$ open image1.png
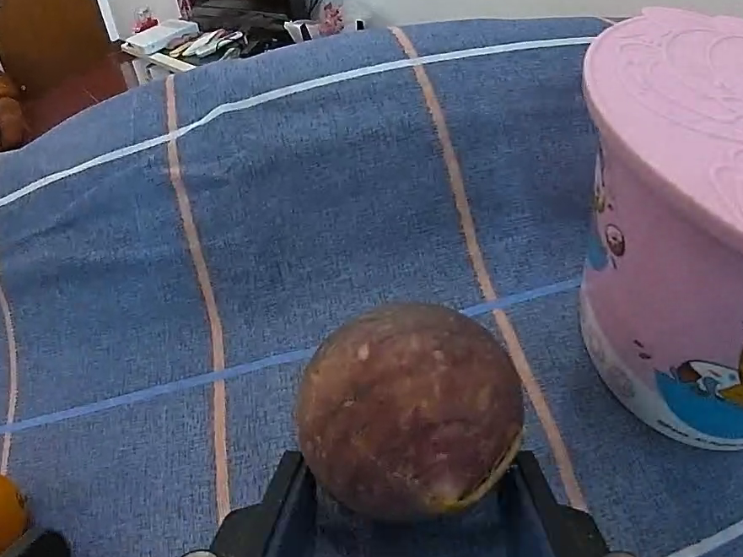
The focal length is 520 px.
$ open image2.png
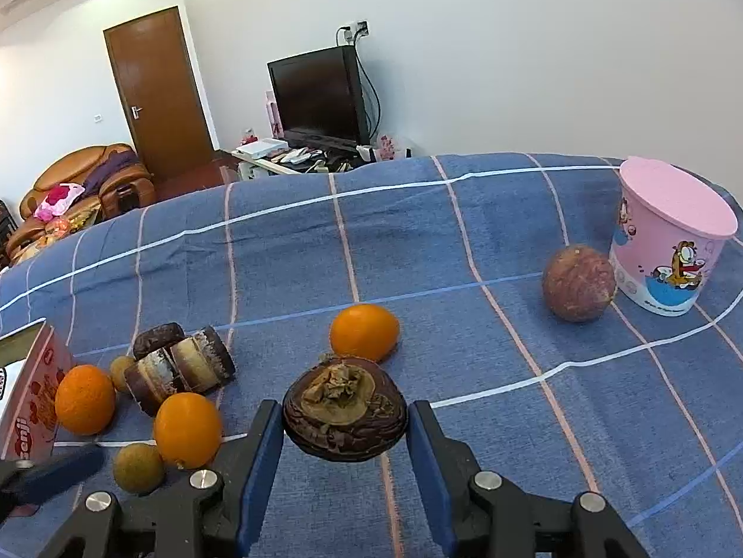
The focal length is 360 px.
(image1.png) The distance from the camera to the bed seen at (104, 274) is 6.4 in.
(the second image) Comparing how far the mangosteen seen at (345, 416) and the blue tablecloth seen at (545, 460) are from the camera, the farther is the blue tablecloth.
